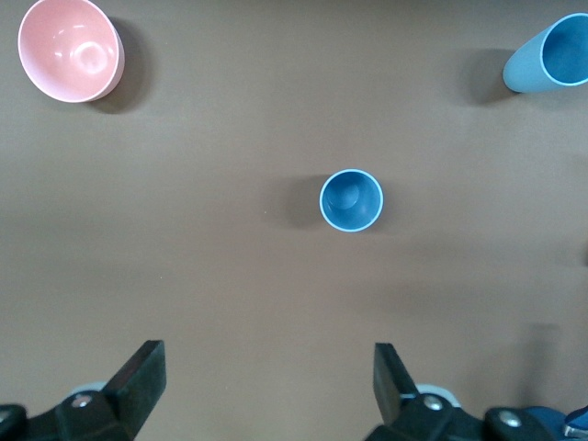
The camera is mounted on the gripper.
- pixel of the empty cup: (351,200)
- measured depth of the point at (312,284): 22.5 inches
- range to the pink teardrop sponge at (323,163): not in the image
- range to the point at (337,40): 20.1 inches
